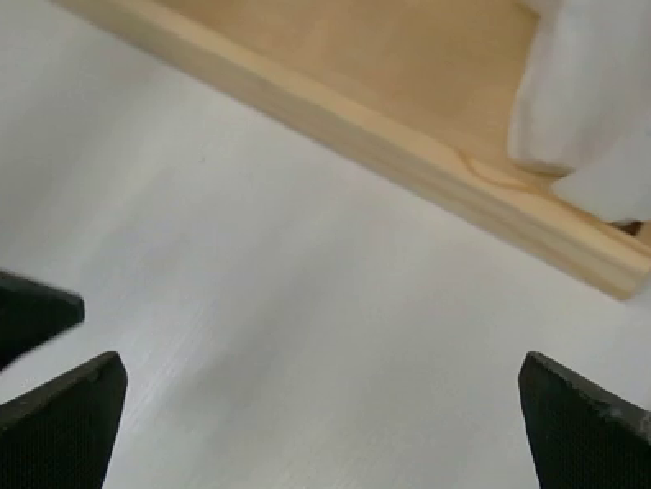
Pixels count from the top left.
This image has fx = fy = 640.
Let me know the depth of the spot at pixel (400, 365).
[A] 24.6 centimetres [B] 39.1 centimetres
[B] 39.1 centimetres

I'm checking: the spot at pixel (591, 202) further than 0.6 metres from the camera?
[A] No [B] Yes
[A] No

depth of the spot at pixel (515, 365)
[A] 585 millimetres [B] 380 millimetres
[B] 380 millimetres

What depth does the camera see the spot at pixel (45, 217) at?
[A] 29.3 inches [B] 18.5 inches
[B] 18.5 inches

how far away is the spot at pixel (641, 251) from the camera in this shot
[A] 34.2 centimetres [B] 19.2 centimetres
[A] 34.2 centimetres

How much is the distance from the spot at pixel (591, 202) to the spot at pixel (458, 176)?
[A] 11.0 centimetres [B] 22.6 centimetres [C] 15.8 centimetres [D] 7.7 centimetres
[D] 7.7 centimetres

